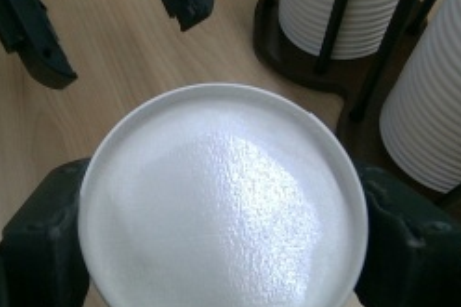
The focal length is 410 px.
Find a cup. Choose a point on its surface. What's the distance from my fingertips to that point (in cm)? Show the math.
Where the fingertips would meet: at (213, 188), depth ≈ 11.2 cm
Cup: at (220, 222), depth ≈ 7.9 cm
Forward = object depth - fingertip depth = 7.9 - 11.2 = -3.3 cm
Right of the fingertips ≈ -0.1 cm
Down from the fingertips ≈ 0.5 cm
Total distance = sqrt(forward^2 + right^2 + down^2) = sqrt((-3.3)^2 + (-0.1)^2 + 0.5^2) = 3.3 cm
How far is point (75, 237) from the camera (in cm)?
7.8
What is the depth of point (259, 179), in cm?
8.1
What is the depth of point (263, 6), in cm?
27.3
